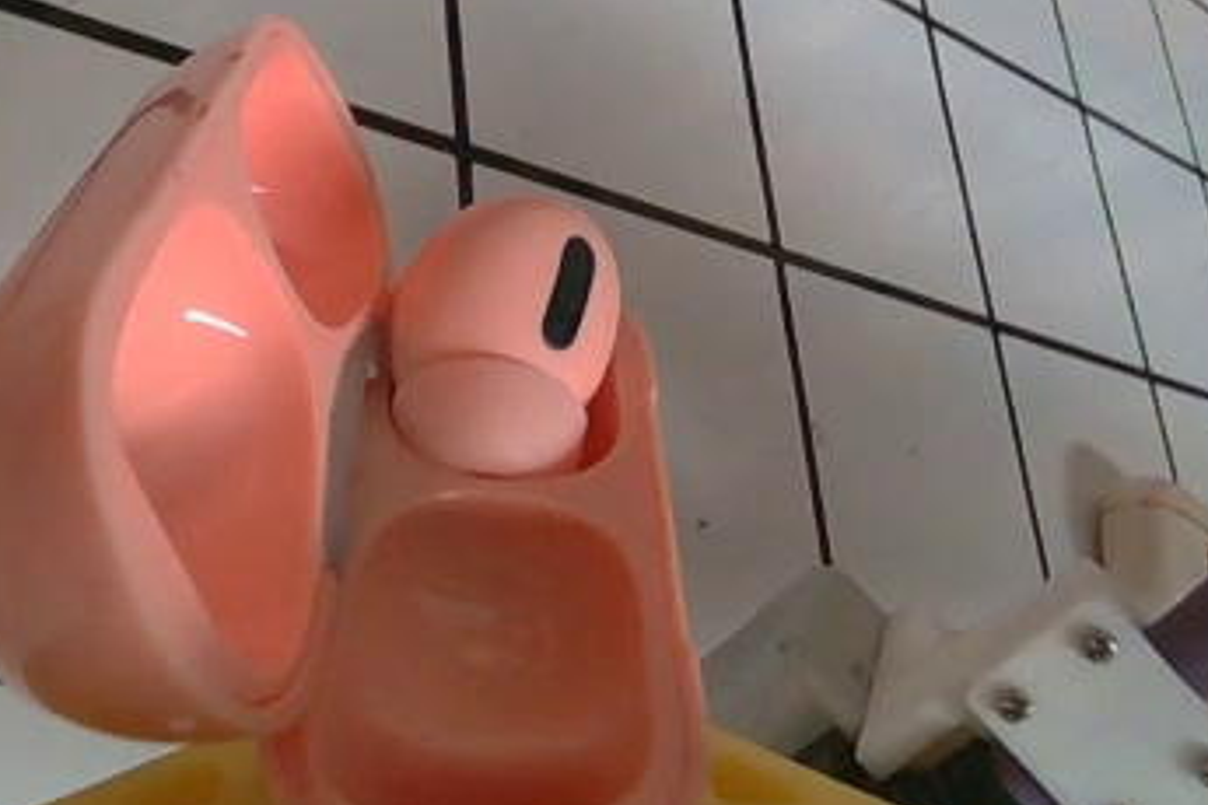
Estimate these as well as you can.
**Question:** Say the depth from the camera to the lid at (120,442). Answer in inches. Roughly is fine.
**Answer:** Somewhere near 2 in.

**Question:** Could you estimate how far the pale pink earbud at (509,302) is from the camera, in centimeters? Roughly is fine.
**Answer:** I'd say 9 cm.

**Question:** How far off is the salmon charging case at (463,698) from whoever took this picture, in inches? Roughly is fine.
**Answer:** That's 3 in.

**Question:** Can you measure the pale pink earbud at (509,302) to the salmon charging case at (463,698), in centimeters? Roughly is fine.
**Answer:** 3 cm

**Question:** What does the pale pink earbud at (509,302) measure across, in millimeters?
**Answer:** 15 mm wide.

